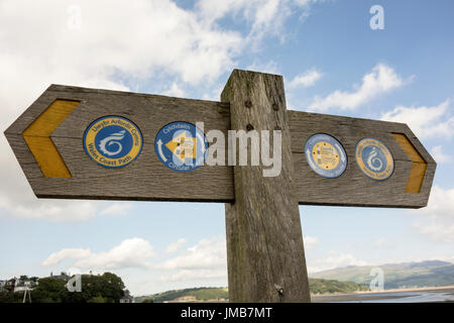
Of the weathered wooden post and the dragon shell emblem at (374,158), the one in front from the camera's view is the weathered wooden post.
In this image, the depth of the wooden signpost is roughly 0.535 m.
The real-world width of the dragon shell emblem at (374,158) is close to 0.071 m.
